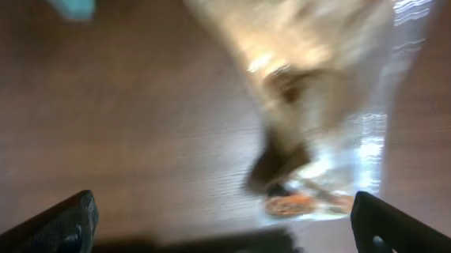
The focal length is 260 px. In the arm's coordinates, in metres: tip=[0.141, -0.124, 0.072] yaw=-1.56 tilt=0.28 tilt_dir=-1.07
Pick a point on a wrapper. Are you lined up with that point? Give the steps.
Wrapper: at (320, 35)
Spot straight below the gripper: (195, 127)
Gap right in the picture ≈ 0.084 m
Gap up in the picture ≈ 0.059 m
Picture right, in the arm's axes = (cos(yaw), sin(yaw)) = (cos(-1.56), sin(-1.56)) = (0.011, -1.000)
Picture up, in the arm's axes = (-sin(yaw), cos(yaw)) = (1.000, 0.011)
Move = gap right * picture right + gap up * picture up = 0.084 * (0.011, -1.000) + 0.059 * (1.000, 0.011) = (0.060, -0.083) m
New position = tip + move = (0.141, -0.124) + (0.060, -0.083) = (0.201, -0.207) m
Distance to move = sqrt(0.060^2 + (-0.083)^2) = 0.102 m
Lined up (within 0.02 m)? 0.102 >= 0.02, so no
